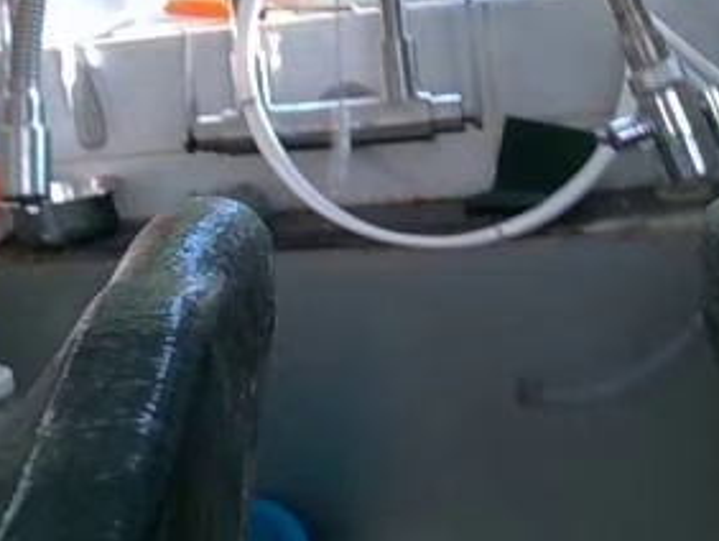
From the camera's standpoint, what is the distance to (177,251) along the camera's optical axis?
0.085 metres

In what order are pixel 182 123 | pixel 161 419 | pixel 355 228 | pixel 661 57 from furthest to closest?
pixel 182 123 > pixel 355 228 > pixel 661 57 > pixel 161 419

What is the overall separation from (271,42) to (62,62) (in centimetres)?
15.2

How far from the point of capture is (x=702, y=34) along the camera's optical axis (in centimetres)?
59.8

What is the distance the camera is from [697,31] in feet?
1.967

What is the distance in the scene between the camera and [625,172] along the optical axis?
60.8 cm

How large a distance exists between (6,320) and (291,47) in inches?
10.52

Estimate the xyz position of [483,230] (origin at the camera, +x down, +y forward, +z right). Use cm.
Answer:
(-2.4, 59.9, 7.3)

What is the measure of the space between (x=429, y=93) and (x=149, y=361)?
0.566 metres

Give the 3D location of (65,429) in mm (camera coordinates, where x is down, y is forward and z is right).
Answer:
(10, 65, -18)

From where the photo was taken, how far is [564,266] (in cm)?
59.9

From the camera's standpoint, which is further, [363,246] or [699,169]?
[363,246]

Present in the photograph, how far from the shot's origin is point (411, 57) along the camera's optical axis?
61.6 cm

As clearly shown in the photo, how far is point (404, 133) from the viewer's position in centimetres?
61.6

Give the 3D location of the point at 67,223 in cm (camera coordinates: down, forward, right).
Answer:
(-3.3, 69.3, -19.7)

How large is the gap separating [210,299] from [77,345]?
11 mm

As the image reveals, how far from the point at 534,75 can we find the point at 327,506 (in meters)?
0.308

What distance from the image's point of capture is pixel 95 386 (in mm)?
67

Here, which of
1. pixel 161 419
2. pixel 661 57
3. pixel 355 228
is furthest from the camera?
pixel 355 228

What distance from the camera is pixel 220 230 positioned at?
92mm

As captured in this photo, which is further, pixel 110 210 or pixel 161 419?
pixel 110 210

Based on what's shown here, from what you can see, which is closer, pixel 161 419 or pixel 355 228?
pixel 161 419
